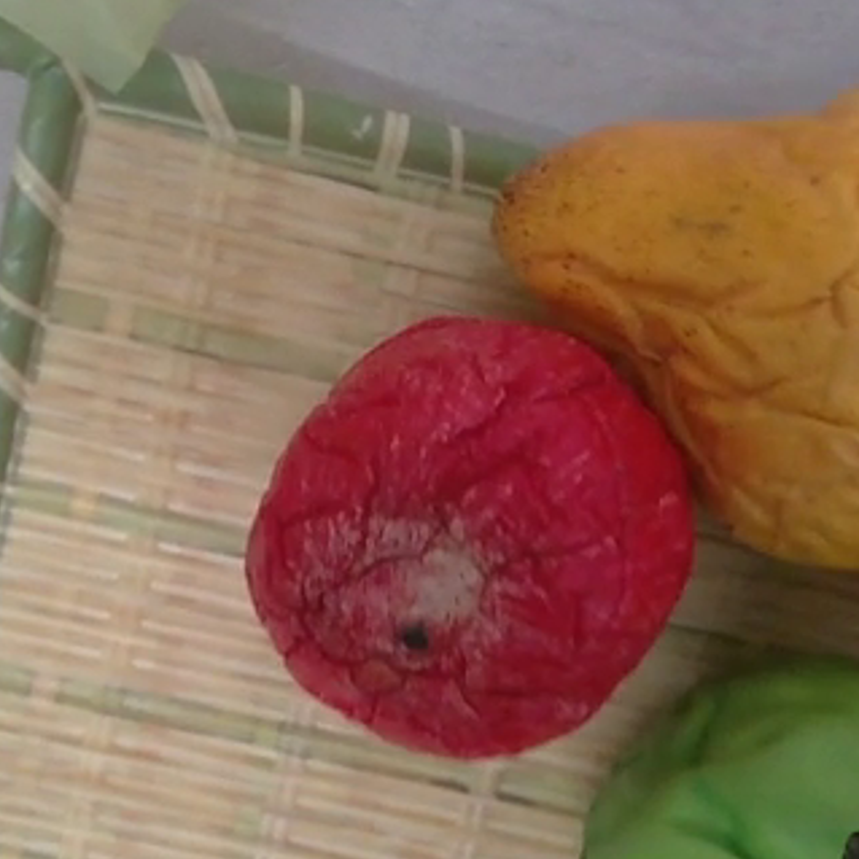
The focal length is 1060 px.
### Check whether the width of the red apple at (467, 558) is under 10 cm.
yes

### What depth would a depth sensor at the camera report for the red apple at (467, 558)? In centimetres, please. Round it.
13 cm

